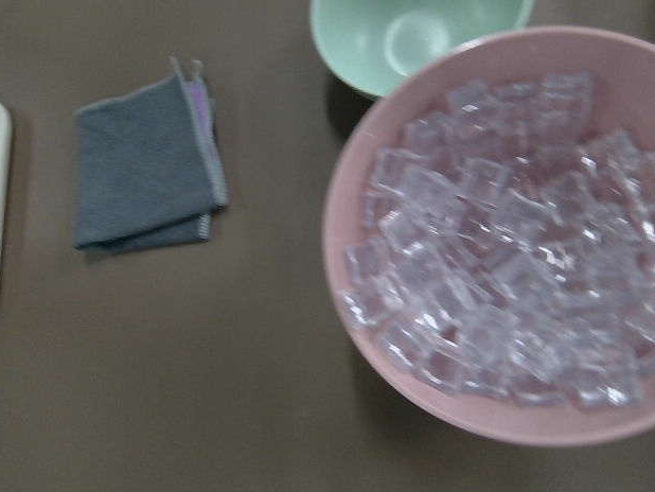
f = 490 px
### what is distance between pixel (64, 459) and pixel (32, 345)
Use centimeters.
9.1

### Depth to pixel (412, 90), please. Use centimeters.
26.6

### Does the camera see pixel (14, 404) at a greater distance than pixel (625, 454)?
Yes

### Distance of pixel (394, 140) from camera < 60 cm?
Yes

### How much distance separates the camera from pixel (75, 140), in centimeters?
42.3

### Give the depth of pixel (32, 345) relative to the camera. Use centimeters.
38.6

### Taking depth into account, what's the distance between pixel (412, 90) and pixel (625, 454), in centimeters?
24.5

